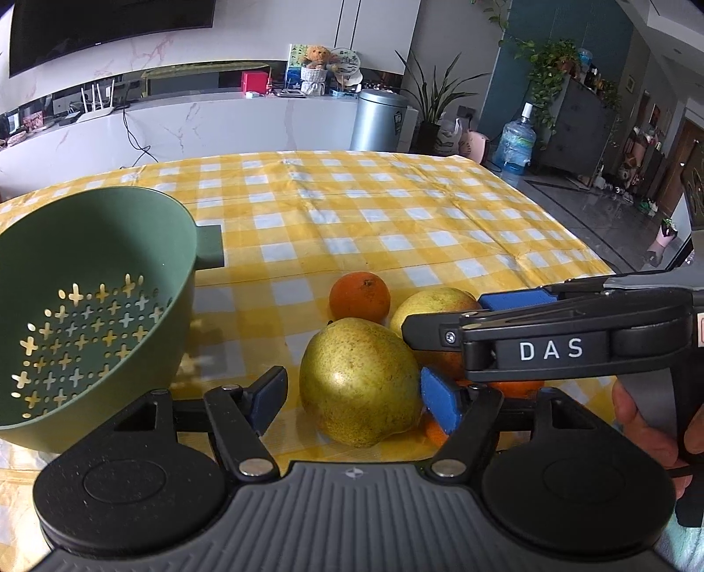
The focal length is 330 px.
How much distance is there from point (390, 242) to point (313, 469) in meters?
0.305

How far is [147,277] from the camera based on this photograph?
0.223 meters

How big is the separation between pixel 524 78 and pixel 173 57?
8.326ft

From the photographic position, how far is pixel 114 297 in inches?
8.57

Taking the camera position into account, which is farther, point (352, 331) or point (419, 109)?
point (419, 109)

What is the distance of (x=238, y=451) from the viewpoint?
64 mm

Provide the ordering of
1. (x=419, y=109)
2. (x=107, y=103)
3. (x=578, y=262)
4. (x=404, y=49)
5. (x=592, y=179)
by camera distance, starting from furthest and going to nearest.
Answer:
(x=592, y=179) > (x=419, y=109) > (x=404, y=49) > (x=107, y=103) > (x=578, y=262)

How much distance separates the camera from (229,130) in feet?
4.617

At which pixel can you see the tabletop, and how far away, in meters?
[396, 229], 0.366 meters

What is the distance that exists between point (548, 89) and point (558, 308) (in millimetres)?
2906

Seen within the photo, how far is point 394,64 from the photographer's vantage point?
169.3 cm

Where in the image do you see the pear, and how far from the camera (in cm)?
(359,380), 13.7 cm

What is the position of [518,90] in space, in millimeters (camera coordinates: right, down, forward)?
(1363, -1678, 2079)

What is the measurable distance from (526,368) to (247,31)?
1935 mm

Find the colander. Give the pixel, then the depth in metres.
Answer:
[88, 308], 0.205 metres

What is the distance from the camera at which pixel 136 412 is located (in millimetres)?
74

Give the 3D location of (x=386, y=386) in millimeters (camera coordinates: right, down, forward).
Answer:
(14, 40, 138)

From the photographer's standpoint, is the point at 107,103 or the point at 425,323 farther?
the point at 107,103

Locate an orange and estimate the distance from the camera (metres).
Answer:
[359,297], 0.228 metres

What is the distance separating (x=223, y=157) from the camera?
45.6 cm

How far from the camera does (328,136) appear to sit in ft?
5.420
